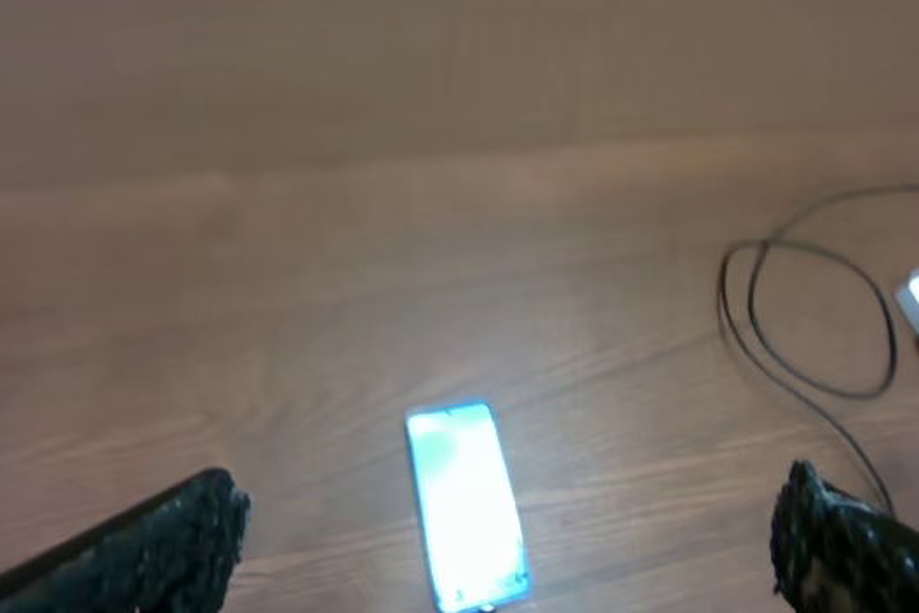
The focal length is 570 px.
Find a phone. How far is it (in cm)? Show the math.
Pixel: (477, 559)
Edges: (421, 516), (513, 499)
Size in pixels = sqrt((513 - 421)^2 + (516 - 499)^2) = 94 px
Real size: about 7.6 cm
Distance from the camera = focal length * real size / size in pixels = 570 * 7.6 / 94 = 46.1 cm
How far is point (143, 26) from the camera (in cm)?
43.5
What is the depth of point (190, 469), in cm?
44.7
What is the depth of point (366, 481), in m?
0.47
